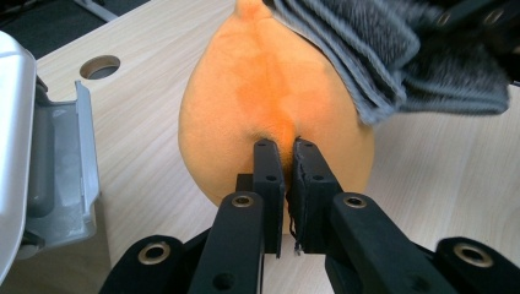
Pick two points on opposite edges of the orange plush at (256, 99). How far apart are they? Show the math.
Real size ~ 8.5 cm
Opposite edges: (182, 106), (347, 92)
Size in the image = sqrt((347 - 182)**2 + (106 - 92)**2) = 166 px
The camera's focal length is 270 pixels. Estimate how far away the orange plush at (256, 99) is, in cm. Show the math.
Distance from the camera = focal length * real size / size in the image = 270 * 8.5 / 166 = 13.8 cm
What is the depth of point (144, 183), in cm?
23.7
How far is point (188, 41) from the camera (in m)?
0.367
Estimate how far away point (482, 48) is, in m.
0.129
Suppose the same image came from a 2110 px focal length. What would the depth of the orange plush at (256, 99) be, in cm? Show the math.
Distance from the camera = focal length * real size / size in the image = 2110 * 8.5 / 166 = 108.0 cm
